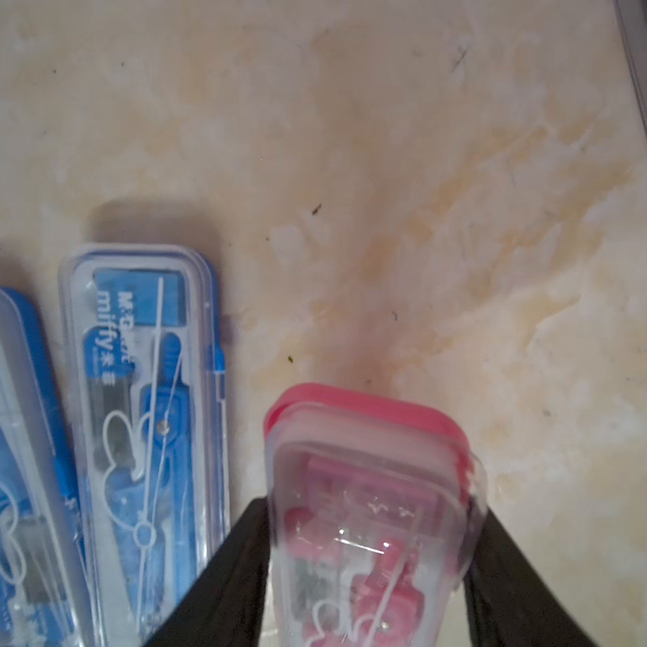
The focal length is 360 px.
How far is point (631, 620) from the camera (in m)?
0.161
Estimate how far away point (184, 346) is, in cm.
12.9
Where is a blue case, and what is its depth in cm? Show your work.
Position in the image: (139, 293)
Endpoints: (76, 450), (224, 436)
Apparent size = √((224 - 76)² + (450 - 436)²) = 149 px
Actual size ≈ 5.5 cm
Distance from the camera = focal length · actual size / apparent size = 360 · 5.5 / 149 = 13.3 cm
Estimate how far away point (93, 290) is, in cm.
12.5
